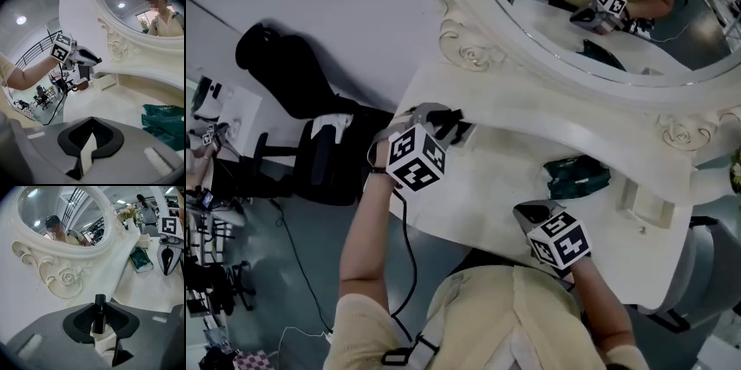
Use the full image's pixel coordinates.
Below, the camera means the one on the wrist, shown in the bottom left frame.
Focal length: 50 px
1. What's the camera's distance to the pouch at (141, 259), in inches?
7.7 inches.
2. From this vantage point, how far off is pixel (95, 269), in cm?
26.5 centimetres.
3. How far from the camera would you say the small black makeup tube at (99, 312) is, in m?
0.095 metres.
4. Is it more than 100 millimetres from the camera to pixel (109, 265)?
Yes.
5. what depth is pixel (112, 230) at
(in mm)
257 millimetres.
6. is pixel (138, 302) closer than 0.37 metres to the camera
Yes.
